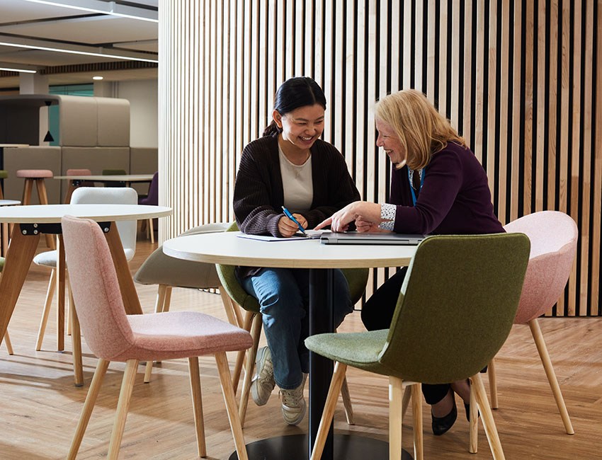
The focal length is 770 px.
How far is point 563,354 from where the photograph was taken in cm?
443

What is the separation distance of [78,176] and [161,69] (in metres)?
4.17

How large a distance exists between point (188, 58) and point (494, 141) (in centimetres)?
277

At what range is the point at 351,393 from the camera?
146 inches

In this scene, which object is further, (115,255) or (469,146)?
(469,146)

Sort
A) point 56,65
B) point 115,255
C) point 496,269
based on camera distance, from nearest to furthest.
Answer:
point 496,269 < point 115,255 < point 56,65

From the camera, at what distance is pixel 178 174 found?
6867 millimetres

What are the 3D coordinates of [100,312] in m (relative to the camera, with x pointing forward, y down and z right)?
(2.34, 0.25, -0.61)

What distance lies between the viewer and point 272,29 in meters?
6.01

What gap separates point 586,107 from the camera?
17.6ft

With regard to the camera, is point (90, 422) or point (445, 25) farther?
point (445, 25)

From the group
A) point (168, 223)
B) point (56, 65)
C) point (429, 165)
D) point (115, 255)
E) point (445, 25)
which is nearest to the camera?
point (429, 165)

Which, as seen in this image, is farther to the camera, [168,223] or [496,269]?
[168,223]

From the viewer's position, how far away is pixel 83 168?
1400 centimetres

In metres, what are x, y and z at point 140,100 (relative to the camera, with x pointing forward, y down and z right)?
(19.38, -3.24, -4.02)

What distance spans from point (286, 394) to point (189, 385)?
1.06 m

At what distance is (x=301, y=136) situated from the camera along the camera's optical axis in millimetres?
3174

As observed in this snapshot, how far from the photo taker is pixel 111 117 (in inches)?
583

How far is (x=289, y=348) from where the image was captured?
277cm

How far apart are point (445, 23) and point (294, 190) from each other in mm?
2613

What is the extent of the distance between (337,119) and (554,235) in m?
2.85

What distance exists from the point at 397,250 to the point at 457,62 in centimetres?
326

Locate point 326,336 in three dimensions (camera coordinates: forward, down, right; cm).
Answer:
(243, 33, 8)
